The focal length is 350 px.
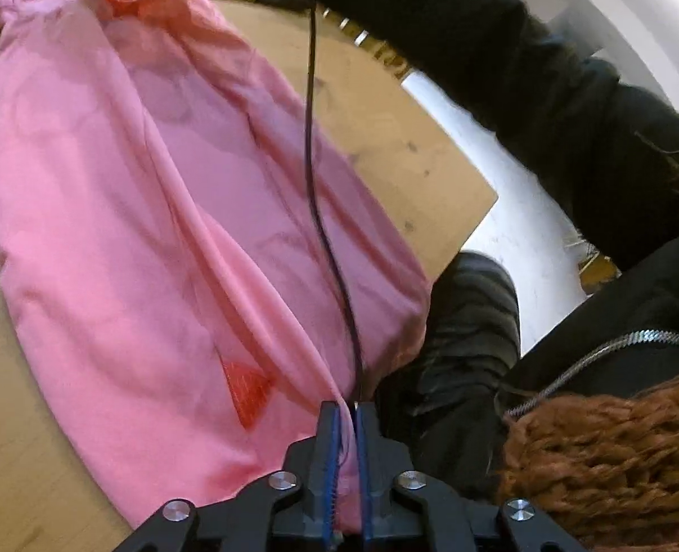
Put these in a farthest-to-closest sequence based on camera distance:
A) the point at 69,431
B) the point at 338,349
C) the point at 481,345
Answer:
the point at 481,345 > the point at 338,349 > the point at 69,431

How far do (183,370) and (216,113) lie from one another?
155 mm

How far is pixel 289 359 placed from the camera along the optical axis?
14.2cm

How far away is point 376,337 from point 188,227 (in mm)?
116

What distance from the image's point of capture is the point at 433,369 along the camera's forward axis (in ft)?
1.084

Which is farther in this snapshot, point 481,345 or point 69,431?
point 481,345

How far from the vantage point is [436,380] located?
326 mm

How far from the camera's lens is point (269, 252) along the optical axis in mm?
167

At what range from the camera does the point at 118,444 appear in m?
0.090

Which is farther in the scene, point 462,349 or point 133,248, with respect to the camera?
point 462,349

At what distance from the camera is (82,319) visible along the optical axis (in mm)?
98

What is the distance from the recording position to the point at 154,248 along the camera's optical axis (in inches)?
5.09

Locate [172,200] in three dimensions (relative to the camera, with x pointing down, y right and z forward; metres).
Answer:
(-0.036, -0.075, 0.141)

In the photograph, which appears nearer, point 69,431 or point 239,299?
point 69,431

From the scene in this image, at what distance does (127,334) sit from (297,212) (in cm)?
11.4

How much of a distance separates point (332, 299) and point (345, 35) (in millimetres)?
525

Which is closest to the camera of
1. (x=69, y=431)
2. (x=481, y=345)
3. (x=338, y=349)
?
(x=69, y=431)

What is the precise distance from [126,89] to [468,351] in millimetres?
354

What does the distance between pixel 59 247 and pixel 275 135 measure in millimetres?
143

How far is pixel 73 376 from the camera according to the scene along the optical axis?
0.089m

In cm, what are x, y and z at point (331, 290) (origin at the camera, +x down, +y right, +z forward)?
(0.8, -0.4, 18.3)

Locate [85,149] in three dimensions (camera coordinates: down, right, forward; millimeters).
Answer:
(-64, -120, 123)

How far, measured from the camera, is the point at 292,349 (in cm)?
14.4
